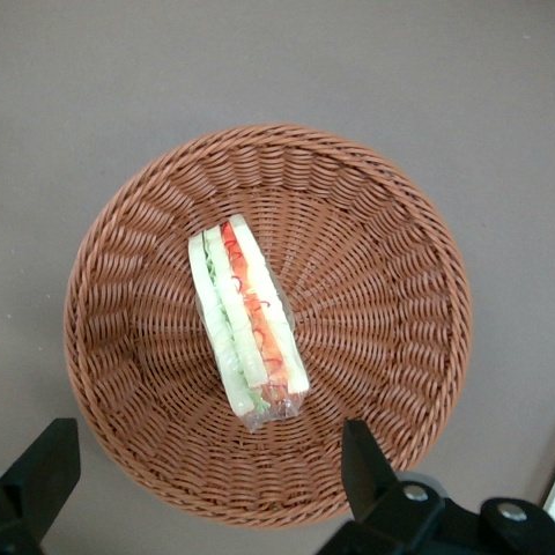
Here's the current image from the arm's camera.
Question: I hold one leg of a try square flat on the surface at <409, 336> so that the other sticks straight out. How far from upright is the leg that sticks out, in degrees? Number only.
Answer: 61

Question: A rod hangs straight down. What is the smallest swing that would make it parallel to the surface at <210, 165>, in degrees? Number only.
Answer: 28

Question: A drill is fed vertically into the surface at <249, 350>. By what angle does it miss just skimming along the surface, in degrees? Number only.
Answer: 50

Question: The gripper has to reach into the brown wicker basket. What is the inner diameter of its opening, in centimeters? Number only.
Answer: 27

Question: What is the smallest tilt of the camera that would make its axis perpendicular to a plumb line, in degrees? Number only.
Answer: 83

